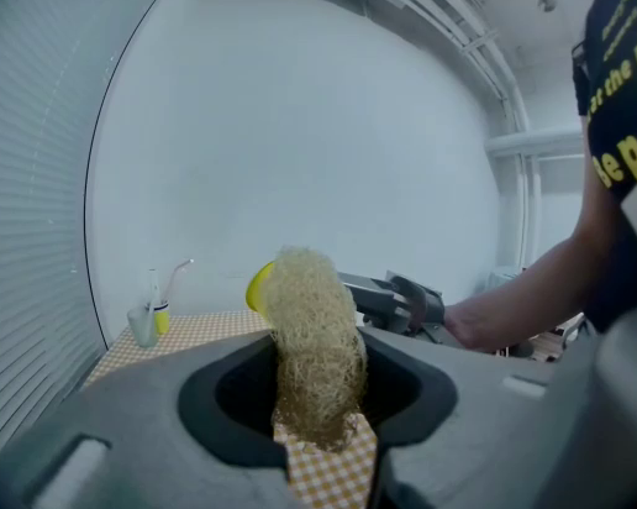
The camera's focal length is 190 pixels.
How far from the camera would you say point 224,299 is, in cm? 71.1 centimetres
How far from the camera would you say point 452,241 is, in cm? 124.0 centimetres
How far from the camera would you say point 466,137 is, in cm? 125.6 centimetres
